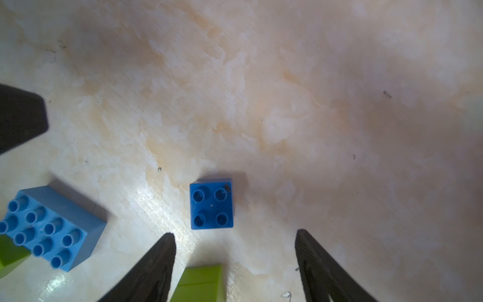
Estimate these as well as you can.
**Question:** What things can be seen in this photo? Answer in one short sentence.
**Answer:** There are two blue toy bricks, two partly visible green bricks, and dark gripper parts over a pale mottled surface.

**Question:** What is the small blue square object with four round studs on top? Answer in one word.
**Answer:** Brick

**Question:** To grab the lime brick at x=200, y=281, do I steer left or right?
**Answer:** left

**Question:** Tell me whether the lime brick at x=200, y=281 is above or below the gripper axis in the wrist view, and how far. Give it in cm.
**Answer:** 5.1 cm down

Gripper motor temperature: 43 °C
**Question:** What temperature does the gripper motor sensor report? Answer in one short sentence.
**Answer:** The gripper motor temperature is 43 °C.

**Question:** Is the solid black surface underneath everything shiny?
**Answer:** The surface is pale, not black.

